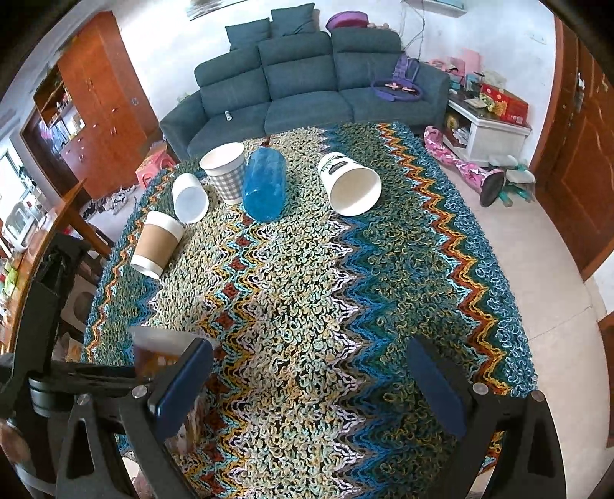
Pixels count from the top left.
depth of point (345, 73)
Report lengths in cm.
approximately 134.2 cm
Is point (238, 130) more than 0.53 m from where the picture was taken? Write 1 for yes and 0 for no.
1
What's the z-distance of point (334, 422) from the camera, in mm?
approximately 176 mm
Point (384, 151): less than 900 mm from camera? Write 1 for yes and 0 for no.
1
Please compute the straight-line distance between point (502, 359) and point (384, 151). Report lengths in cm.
approximately 38.6 cm
